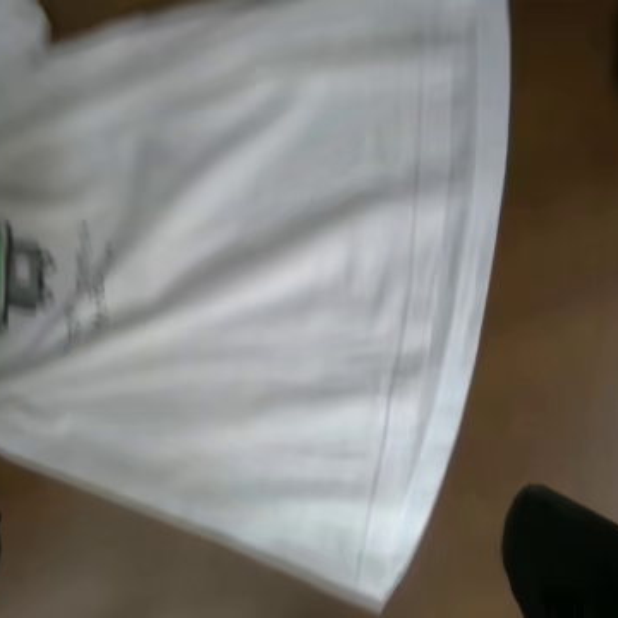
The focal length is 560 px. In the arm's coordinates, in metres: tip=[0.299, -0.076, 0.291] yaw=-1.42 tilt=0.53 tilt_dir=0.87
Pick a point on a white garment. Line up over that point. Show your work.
White garment: pixel (239, 153)
Where the gripper would land: (413, 341)
Offset right in the picture ≈ -0.129 m
Offset up in the picture ≈ 0.137 m
Picture right, in the arm's axes = (cos(yaw), sin(yaw)) = (cos(-1.42), sin(-1.42)) = (0.150, -0.989)
Picture up, in the arm's axes = (-sin(yaw), cos(yaw)) = (0.989, 0.150)
Move = offset right · picture right + offset up · picture up = -0.129 · (0.150, -0.989) + 0.137 · (0.989, 0.150) = (0.116, 0.148) m
Target = tip + move = (0.299, -0.076) + (0.116, 0.148) = (0.415, 0.072) m
Distance to move = √(0.116² + 0.148²) = 0.188 m
Lined up already (within 0.02 m)? 0.188 ≥ 0.02, so no
